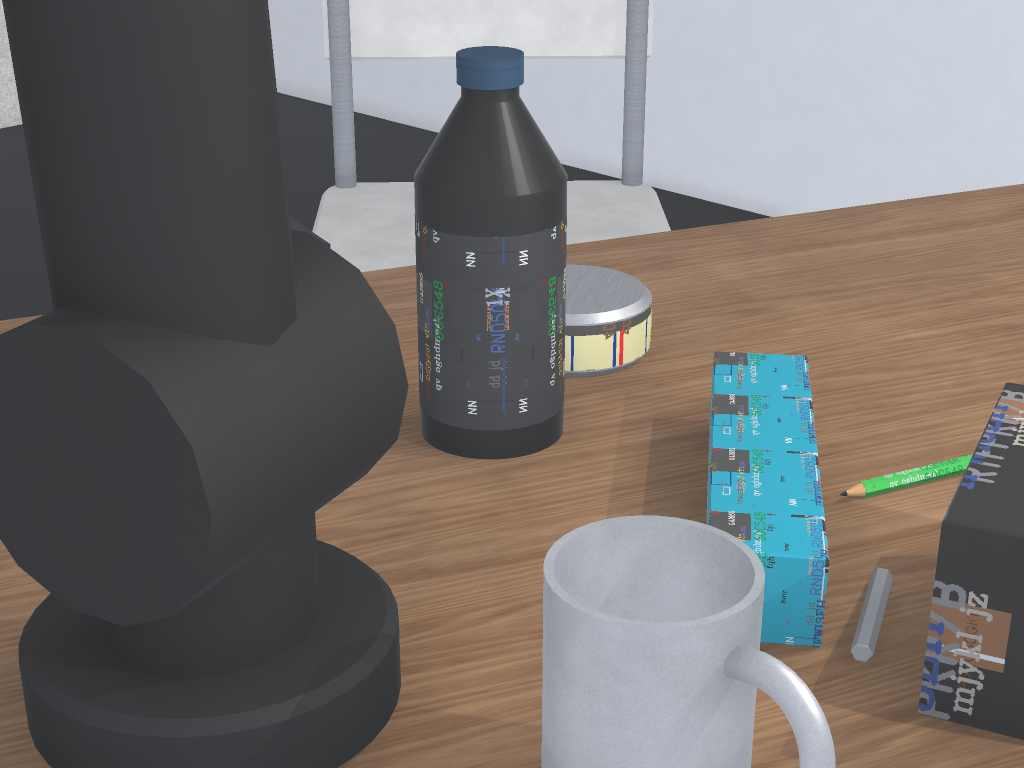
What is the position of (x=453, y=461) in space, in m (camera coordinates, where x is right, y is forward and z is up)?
(-0.027, 0.735, -0.036)

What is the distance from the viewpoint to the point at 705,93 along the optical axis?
349.5 cm

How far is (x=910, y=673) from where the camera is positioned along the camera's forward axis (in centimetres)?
57.7

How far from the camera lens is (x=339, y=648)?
1.735ft

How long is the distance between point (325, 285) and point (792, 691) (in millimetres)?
198

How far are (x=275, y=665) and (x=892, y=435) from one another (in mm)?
363

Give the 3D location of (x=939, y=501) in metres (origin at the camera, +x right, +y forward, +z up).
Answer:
(0.190, 0.699, -0.052)

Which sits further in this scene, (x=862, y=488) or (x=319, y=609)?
(x=862, y=488)

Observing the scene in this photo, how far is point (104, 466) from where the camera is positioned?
1.531 feet

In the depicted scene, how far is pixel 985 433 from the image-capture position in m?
0.58

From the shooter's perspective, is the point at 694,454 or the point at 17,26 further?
the point at 694,454

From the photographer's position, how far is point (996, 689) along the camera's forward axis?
53.6 centimetres

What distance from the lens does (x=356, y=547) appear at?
66.1 centimetres

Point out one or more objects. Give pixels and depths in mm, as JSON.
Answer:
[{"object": "pencil", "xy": [909, 477], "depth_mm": 708}]

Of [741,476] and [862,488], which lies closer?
[741,476]

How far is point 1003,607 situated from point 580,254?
1.707 feet

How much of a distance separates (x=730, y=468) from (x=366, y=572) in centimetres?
16.2

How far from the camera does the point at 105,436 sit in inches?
18.18
